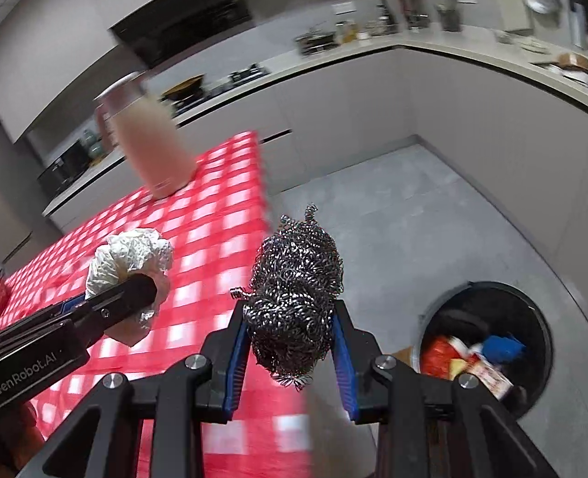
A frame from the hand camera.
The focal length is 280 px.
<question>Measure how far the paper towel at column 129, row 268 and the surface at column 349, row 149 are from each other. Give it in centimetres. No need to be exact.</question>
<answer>The straight-line distance between the paper towel at column 129, row 268 and the surface at column 349, row 149 is 193 cm.</answer>
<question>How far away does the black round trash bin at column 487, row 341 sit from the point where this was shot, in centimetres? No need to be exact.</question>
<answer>In camera coordinates, the black round trash bin at column 487, row 341 has a depth of 43 cm.</answer>
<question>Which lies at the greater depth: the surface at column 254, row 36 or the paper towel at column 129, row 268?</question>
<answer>Comparing the paper towel at column 129, row 268 and the surface at column 254, row 36, the more distant object is the surface at column 254, row 36.</answer>
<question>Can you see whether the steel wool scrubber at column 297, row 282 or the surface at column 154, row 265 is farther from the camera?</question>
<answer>Of the pair the steel wool scrubber at column 297, row 282 and the surface at column 154, row 265, the one farther out is the surface at column 154, row 265.</answer>
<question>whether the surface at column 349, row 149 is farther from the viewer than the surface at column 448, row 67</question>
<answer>yes</answer>
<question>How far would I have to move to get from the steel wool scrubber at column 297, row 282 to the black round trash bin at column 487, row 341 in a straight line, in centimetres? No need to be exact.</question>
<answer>The segment joining the steel wool scrubber at column 297, row 282 and the black round trash bin at column 487, row 341 has a length of 53 cm.</answer>
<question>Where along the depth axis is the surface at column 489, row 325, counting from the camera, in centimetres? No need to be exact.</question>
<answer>The range from the camera to the surface at column 489, row 325 is 43 cm.</answer>
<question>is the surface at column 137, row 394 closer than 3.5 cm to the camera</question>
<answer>no</answer>
